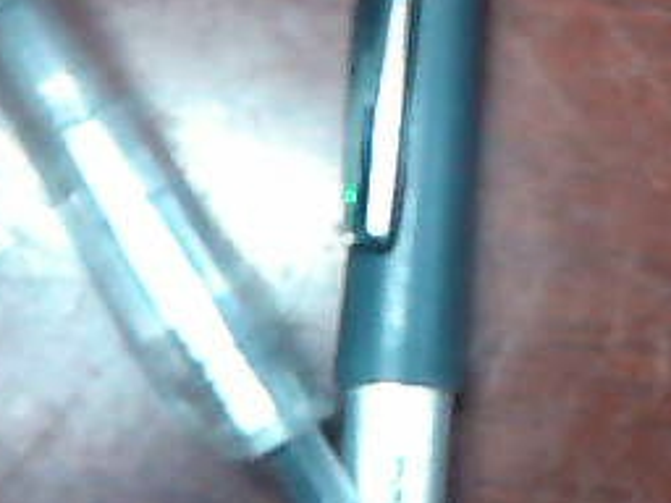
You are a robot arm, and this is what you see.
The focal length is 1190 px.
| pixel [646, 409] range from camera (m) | 0.11 |
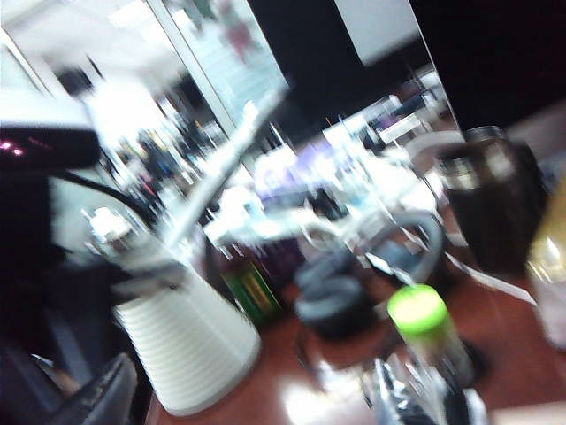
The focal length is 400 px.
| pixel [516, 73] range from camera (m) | 0.47 |
